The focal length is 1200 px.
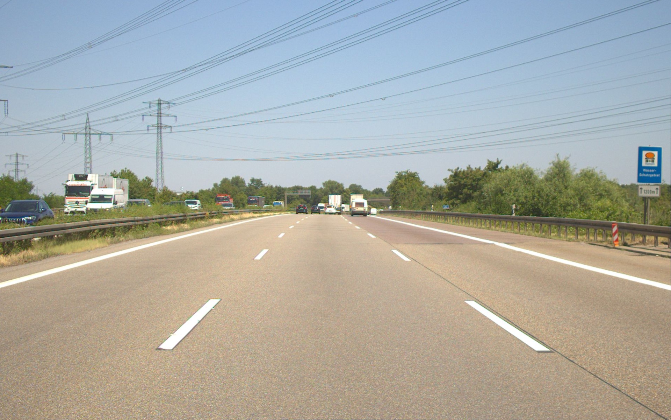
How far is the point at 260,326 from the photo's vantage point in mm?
14090

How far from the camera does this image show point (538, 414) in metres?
8.51

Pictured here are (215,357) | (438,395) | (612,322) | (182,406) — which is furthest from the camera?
(612,322)

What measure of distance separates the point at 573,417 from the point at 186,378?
336 centimetres

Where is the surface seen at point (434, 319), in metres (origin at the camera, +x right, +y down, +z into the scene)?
(1.27, 1.43, 15.14)

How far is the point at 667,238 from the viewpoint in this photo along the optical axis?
34839 millimetres

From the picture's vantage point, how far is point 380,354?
460 inches

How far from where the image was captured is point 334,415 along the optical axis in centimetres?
833

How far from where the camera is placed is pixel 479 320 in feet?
49.2

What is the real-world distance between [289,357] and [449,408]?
2.98 metres

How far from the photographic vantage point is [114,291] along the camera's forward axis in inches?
754

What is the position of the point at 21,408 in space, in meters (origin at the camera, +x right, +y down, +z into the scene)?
(-2.23, 1.44, 8.55)

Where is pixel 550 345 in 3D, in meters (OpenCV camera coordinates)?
(2.27, 1.45, 12.50)

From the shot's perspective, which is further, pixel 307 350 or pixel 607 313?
pixel 607 313

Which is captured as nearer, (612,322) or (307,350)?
(307,350)

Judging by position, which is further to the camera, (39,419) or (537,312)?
(537,312)

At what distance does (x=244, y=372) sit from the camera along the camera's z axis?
10385 mm

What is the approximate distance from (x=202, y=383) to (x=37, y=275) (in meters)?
13.3

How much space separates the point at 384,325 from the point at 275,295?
4.40 meters

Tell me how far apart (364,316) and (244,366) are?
4933 mm

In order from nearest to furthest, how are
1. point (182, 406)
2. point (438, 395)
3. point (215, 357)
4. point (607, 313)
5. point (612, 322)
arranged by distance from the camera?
point (182, 406) < point (438, 395) < point (215, 357) < point (612, 322) < point (607, 313)

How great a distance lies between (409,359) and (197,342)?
7.91 feet

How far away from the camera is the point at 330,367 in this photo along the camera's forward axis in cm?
1076
